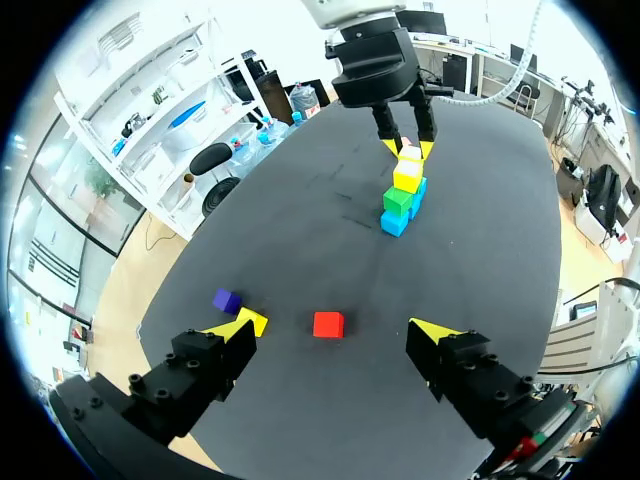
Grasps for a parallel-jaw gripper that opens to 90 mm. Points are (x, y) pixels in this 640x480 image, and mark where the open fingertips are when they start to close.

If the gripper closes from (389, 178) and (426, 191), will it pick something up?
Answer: Yes

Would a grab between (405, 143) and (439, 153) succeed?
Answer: No

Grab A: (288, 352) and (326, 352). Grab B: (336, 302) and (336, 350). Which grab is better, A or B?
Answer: B

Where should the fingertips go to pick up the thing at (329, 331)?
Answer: [[311, 326], [352, 326]]

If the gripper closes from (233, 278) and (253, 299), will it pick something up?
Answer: No

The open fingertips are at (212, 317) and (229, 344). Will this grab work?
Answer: No

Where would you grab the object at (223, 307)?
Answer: [[224, 320], [232, 285]]

